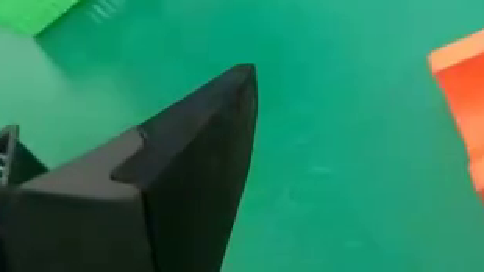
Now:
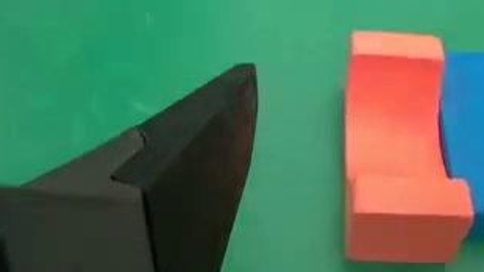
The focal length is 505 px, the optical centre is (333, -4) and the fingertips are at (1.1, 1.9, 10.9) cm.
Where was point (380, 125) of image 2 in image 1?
[480, 111]
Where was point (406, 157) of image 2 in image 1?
out of view
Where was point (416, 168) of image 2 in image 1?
out of view
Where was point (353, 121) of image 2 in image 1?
[460, 117]
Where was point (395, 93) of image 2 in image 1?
[478, 86]
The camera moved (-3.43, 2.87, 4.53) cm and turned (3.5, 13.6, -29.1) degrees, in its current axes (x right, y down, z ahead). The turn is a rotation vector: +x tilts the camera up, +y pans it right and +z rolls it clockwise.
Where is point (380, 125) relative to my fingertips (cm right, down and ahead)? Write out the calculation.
In image 1: (480, 111)
Lens distortion: small
Without the rotation = (480, 111) rotated by (-3.5, -13.6, 29.1) degrees = (282, 167)
Disparity in x = 282 - 380 = -98 px
Pixels from centre = 282 - 333 = -51 px
Depth = (focal length * move right - pixels from centre * move ahead) / disparity = (505 * (-3.43) - (-51) * 4.53) / (-98) = (-1732.15 - (-231.03)) / (-98) = -1501.12 / (-98) = 15.3 cm
Right of the camera = (x - centre x) * depth / focal length = (380 - 333) * 15.3 / 505 = 1.4 cm
Down from the camera = (y - centre y) * depth / focal length = (125 - (-4)) * 15.3 / 505 = 3.9 cm
From the fingertips = (right, down, depth) - fingertips = (1.4, 3.9, 15.3) - (1.1, 1.9, 10.9) = (0.3, 2.0, 4.4) cm
Would closing now pinch that exact spot? no
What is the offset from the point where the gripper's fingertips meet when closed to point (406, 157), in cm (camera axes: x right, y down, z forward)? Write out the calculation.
In image 1: out of view, so can't triangulate
Depth ~ 14.8 cm
Right of the camera = (x - centre x) * depth / focal length = (406 - 333) * 14.8 / 505 = 2.1 cm
Down from the camera = (y - centre y) * depth / focal length = (157 - (-4)) * 14.8 / 505 = 4.7 cm
From the fingertips = (right, down, depth) - fingertips = (2.1, 4.7, 14.8) - (1.1, 1.9, 10.9) = (1.0, 2.8, 3.9) cm
Would closing now pinch that exact spot? no
